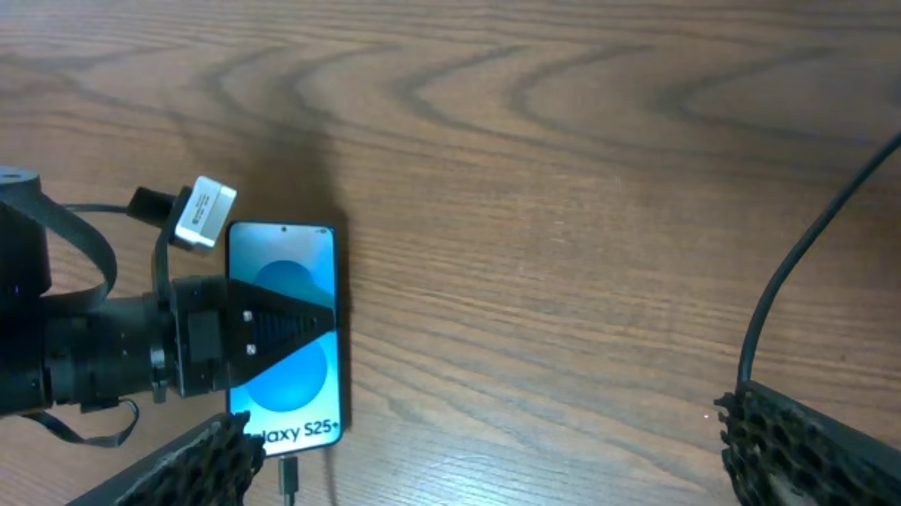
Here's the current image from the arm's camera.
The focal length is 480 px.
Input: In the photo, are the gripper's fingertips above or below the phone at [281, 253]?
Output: Below.
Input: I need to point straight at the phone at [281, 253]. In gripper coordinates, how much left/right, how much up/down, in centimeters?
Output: 13.2 centimeters to the left; 6.2 centimeters down.
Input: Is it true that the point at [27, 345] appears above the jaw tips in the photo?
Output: Yes.
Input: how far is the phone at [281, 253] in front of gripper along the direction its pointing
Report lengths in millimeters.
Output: 235 millimeters.
